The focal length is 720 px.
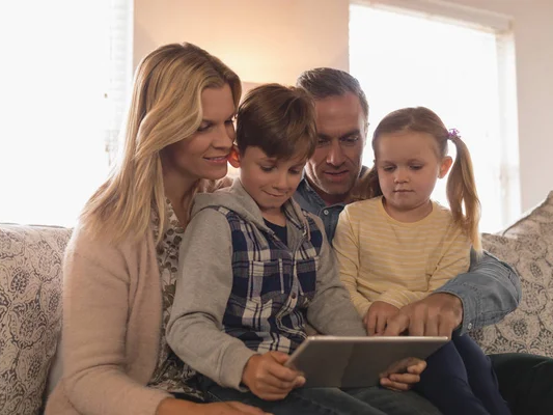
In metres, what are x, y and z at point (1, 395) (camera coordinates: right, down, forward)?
(-0.53, 0.36, 1.39)

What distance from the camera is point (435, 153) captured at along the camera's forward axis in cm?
172

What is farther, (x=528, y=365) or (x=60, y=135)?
(x=60, y=135)

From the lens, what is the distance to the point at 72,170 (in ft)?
10.5

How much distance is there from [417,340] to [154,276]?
1.73ft

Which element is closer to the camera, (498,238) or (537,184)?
(498,238)

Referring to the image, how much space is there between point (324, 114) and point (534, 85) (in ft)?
9.43

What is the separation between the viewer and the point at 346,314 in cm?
154

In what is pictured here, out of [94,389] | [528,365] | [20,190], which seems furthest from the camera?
[20,190]

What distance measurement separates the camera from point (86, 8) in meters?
3.25

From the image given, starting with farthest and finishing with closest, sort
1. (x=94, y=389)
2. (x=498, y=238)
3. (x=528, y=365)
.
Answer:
(x=498, y=238)
(x=528, y=365)
(x=94, y=389)

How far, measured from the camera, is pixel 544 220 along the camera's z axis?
2.43 m

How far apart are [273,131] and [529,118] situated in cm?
336

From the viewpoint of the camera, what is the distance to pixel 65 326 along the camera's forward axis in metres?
1.36

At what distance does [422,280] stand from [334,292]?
24 centimetres

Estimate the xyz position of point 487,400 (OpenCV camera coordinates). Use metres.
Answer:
(0.43, 0.39, 1.46)

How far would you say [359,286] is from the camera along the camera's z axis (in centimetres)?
171

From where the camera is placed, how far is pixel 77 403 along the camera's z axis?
133 cm

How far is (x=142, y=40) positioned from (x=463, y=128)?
7.01 ft

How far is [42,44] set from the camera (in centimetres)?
315

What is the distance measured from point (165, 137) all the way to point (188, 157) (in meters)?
0.09

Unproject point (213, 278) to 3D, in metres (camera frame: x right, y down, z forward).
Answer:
(-0.12, 0.13, 1.32)

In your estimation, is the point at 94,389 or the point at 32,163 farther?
the point at 32,163
